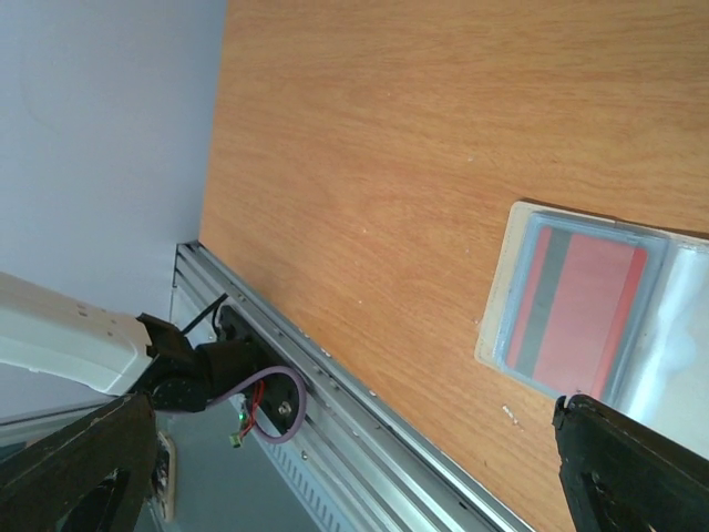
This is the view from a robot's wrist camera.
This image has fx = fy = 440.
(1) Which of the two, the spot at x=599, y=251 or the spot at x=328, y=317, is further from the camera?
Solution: The spot at x=328, y=317
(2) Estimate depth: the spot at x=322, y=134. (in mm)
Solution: 414 millimetres
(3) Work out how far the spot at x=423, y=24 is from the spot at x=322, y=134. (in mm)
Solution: 137 millimetres
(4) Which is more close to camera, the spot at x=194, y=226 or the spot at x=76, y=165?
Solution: The spot at x=76, y=165
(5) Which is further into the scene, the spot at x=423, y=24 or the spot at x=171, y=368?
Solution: The spot at x=171, y=368
